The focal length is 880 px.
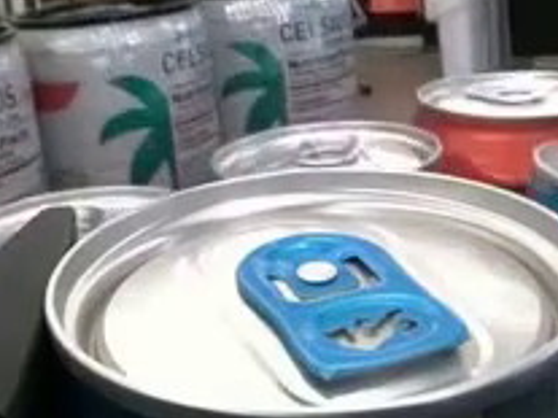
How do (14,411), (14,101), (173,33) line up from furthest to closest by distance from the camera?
(173,33)
(14,101)
(14,411)

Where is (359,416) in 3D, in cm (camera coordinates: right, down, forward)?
(0.6, 1.6, 7.1)

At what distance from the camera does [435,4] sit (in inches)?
185.43

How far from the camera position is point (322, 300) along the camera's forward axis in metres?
0.085

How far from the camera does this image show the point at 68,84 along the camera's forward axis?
0.218 m

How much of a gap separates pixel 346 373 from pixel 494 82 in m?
0.191

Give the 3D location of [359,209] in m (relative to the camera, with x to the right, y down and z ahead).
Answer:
(0.009, 0.000, 0.104)

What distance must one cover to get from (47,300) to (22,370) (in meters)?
0.011

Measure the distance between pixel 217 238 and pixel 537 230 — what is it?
35 mm

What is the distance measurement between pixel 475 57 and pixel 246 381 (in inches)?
189.71

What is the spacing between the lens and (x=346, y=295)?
85 mm

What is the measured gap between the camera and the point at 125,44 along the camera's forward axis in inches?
8.62

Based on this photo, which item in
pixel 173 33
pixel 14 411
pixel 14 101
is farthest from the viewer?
pixel 173 33

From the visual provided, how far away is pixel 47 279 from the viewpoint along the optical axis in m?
0.090

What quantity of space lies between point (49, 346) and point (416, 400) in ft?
0.114

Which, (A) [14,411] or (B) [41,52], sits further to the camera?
(B) [41,52]

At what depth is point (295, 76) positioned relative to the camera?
0.257m

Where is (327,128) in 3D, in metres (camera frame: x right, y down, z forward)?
(0.012, -0.021, 0.221)

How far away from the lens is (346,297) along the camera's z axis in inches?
3.32

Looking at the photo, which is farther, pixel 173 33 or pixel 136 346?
pixel 173 33

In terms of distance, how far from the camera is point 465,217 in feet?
0.328

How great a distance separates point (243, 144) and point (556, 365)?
144 millimetres

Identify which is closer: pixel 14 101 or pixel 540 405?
pixel 540 405
